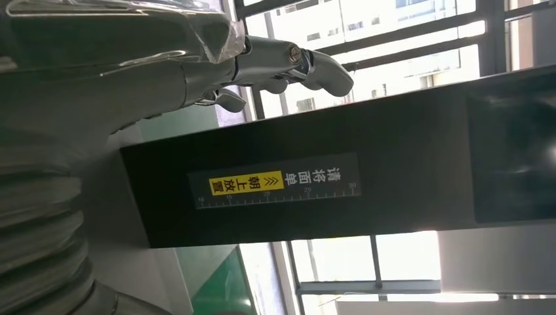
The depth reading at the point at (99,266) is 13.3 in.
